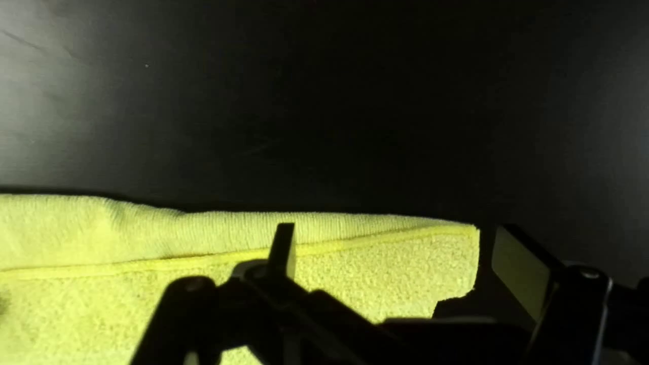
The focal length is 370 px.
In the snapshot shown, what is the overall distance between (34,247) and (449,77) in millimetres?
254

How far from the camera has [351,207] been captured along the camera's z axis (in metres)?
0.228

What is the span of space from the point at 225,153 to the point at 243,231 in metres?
0.046

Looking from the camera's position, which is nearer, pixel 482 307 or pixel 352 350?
pixel 352 350

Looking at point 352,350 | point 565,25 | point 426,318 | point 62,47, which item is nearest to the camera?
point 352,350

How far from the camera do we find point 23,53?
184 millimetres

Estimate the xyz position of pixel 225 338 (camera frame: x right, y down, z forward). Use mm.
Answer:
(-30, 47, 113)

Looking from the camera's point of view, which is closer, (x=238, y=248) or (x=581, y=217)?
(x=238, y=248)

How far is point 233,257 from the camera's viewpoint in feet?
0.725

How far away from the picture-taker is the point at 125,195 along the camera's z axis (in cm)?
21.4

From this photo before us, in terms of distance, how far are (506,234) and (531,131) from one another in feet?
0.338

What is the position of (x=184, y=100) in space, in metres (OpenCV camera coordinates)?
(-0.076, -0.045, 0.199)

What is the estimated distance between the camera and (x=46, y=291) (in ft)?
0.717

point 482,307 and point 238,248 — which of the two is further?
point 482,307

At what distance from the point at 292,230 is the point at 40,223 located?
15.9 centimetres

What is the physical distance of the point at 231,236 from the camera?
215mm

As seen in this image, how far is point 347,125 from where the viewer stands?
0.212 meters

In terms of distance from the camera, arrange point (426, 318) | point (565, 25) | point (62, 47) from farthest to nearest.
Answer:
point (426, 318), point (565, 25), point (62, 47)

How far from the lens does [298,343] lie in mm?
95

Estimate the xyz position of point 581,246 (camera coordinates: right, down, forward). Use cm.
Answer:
(17.6, 4.3, 25.5)

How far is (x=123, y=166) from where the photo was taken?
208 mm

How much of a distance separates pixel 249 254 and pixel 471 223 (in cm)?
14.2

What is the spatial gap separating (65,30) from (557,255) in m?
0.321
